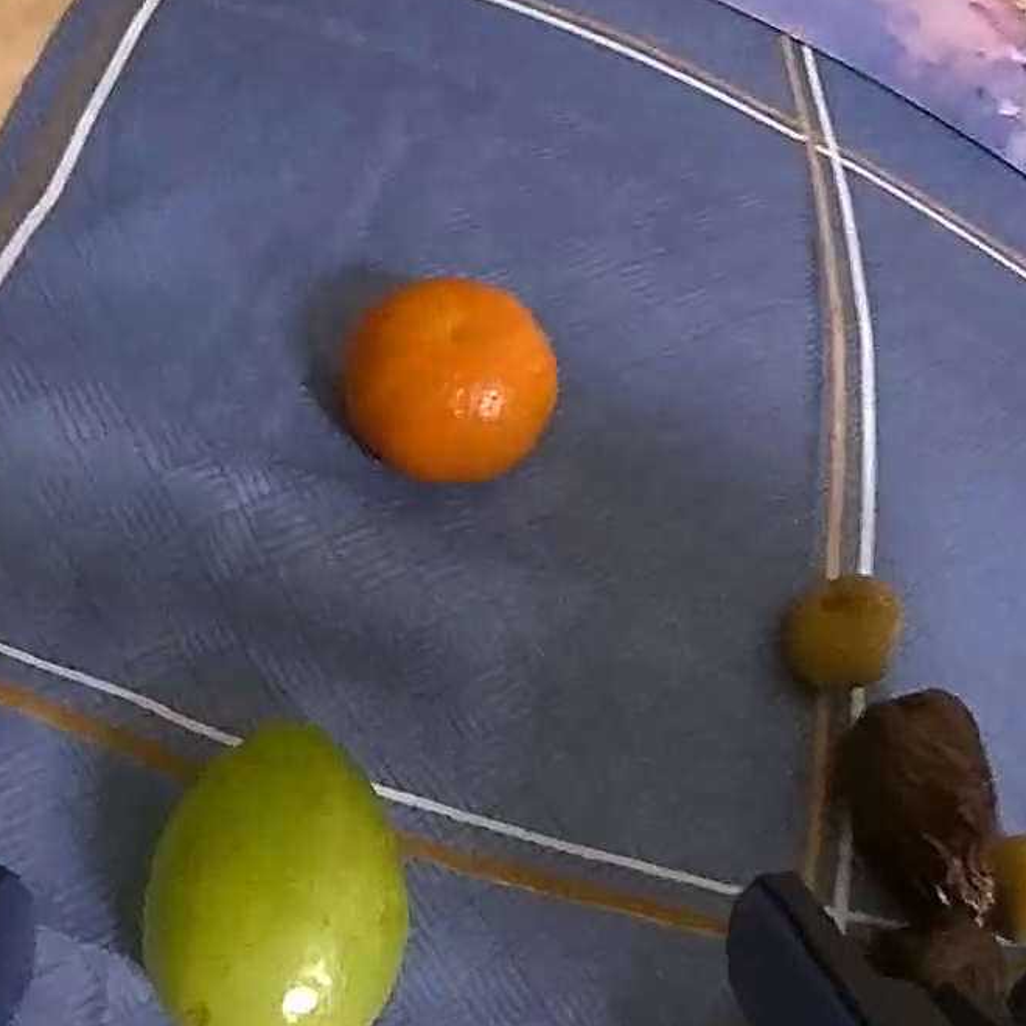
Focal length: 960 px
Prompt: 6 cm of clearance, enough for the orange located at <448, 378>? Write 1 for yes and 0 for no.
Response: 1

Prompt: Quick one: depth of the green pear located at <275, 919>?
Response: ~122 mm.

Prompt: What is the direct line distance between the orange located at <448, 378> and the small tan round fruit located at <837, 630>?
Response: ~95 mm.

